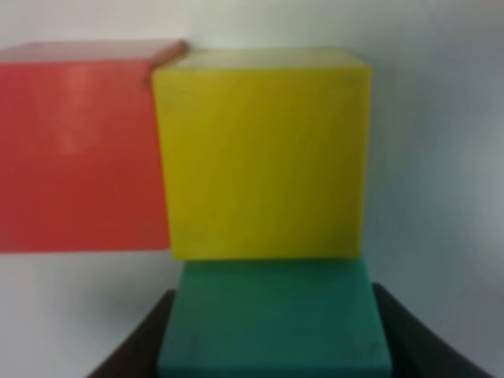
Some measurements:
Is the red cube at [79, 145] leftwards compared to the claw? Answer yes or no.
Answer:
Yes.
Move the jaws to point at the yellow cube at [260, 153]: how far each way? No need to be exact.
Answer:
Left by 0 centimetres / up by 4 centimetres.
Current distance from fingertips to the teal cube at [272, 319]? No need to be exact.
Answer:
2 centimetres.
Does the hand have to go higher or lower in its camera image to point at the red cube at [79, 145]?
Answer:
Up.
